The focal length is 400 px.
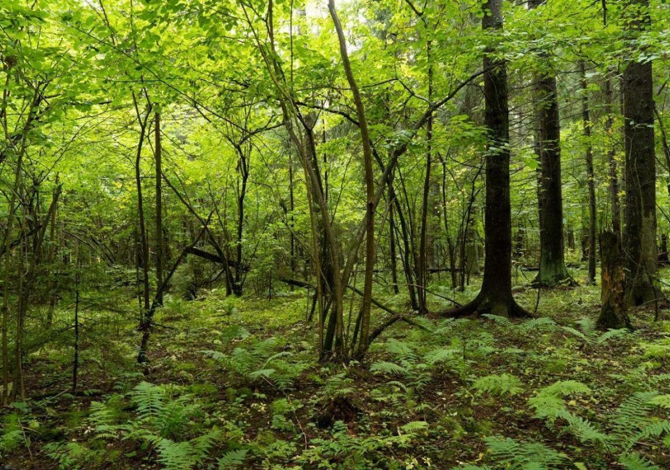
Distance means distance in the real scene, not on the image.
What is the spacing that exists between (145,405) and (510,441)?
10.6ft

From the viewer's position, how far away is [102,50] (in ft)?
15.3

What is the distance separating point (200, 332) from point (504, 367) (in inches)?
220

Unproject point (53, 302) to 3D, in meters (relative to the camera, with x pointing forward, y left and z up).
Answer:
(4.79, 3.39, -0.81)

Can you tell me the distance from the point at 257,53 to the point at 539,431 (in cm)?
529

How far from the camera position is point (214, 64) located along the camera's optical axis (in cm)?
645

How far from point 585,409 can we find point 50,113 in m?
6.31

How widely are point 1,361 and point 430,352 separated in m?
5.51

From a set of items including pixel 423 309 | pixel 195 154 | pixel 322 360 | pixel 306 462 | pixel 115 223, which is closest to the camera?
pixel 306 462

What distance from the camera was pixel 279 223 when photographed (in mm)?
8195

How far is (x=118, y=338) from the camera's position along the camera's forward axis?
22.7 ft

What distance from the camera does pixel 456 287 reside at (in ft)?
37.1

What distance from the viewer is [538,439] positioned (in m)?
3.34

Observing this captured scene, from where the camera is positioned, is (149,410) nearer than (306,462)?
No

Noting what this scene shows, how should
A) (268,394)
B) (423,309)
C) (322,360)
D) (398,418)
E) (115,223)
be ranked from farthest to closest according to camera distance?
(115,223) > (423,309) > (322,360) > (268,394) > (398,418)

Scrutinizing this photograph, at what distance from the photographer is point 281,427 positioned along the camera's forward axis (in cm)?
367

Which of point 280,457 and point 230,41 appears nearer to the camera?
point 280,457

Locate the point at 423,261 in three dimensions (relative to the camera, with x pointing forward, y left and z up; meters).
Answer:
(7.35, -1.63, -0.50)

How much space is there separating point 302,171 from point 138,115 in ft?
27.1

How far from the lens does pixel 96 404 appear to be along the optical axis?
13.0 ft

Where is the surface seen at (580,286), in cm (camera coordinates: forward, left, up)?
(1049, -650, -137)

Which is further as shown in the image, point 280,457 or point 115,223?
point 115,223

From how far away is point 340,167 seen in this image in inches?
503
